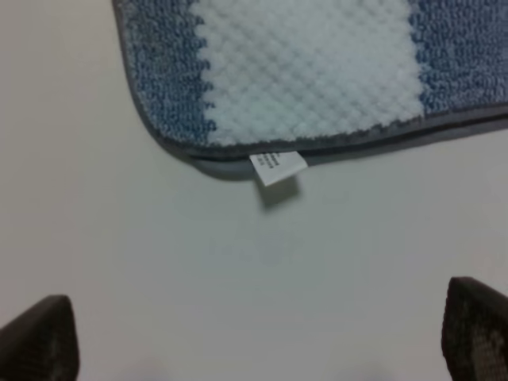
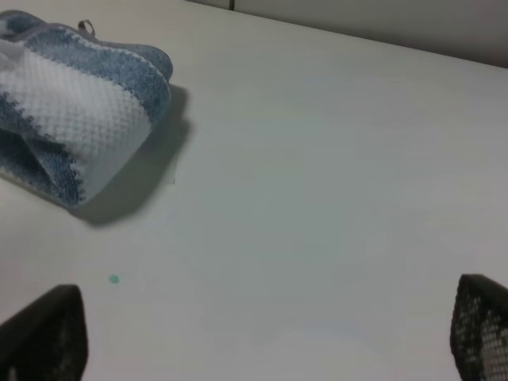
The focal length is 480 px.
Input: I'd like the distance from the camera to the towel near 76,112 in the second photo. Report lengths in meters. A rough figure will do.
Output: 0.39 metres
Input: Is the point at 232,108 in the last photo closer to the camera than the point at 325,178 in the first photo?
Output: nope
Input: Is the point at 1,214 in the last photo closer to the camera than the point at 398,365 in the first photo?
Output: nope
